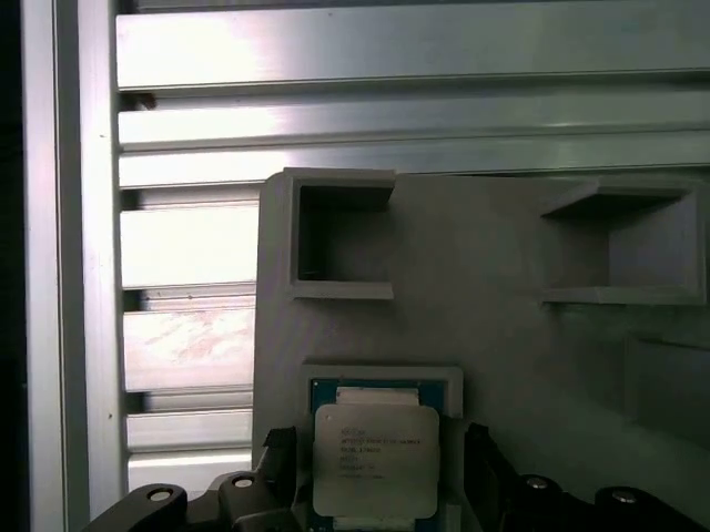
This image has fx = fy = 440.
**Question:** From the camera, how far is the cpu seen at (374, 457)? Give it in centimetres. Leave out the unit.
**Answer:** 14.8

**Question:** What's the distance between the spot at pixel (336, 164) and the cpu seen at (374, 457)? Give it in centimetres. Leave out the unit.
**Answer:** 11.0

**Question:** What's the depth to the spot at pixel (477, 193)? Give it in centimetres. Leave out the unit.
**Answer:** 17.0

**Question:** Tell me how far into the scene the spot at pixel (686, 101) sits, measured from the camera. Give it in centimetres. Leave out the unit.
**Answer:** 18.0

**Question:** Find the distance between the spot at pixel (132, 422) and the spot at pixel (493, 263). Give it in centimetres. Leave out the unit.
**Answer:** 15.3

